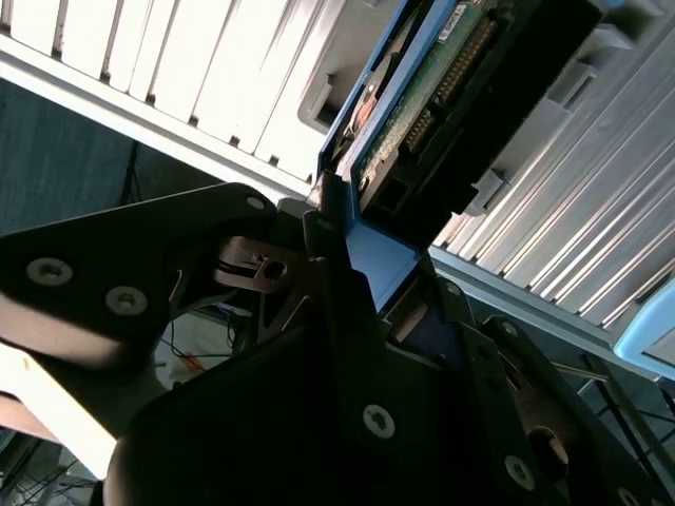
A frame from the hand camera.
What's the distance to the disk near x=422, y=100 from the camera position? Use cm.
about 11.5 centimeters
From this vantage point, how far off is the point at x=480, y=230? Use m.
about 0.433 meters
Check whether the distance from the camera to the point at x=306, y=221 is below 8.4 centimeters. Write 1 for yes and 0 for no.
0
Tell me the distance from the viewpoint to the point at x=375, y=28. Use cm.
about 32.7 centimeters
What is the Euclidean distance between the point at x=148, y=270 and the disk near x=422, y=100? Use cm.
about 8.3 centimeters
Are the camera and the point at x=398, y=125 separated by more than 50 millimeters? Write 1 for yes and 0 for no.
1
